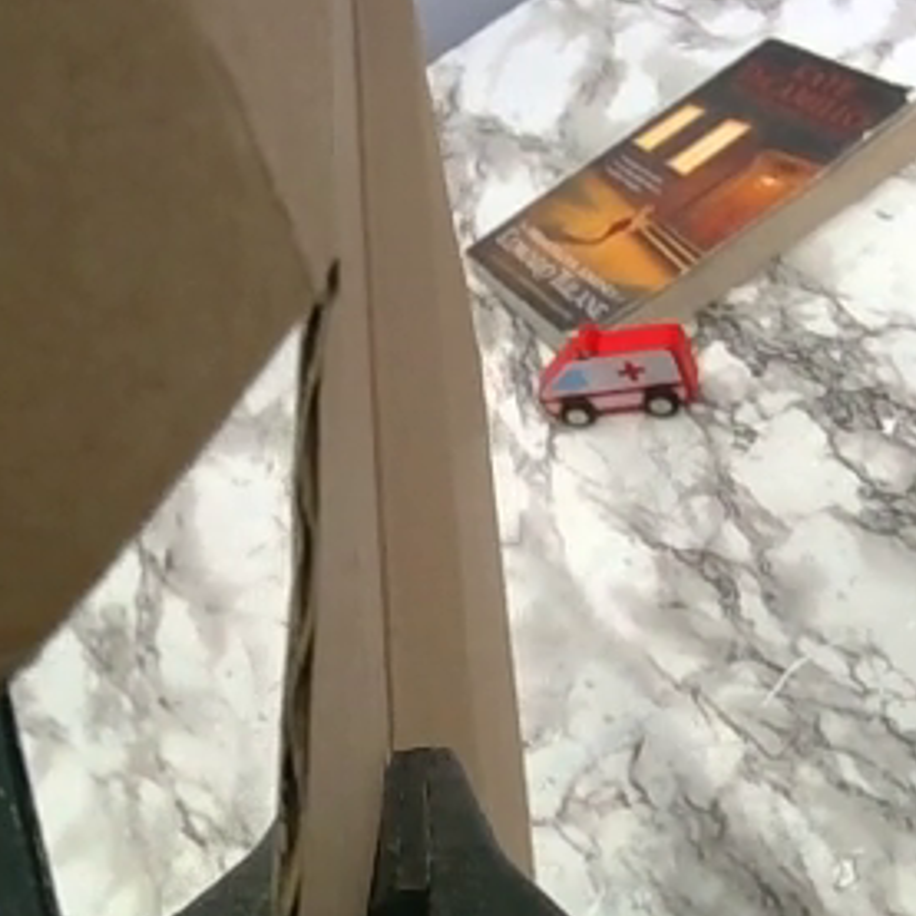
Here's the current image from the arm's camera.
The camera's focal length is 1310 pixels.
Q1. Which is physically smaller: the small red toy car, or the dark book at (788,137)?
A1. the small red toy car

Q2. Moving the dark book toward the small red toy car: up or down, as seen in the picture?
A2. down

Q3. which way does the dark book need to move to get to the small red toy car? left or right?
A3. left

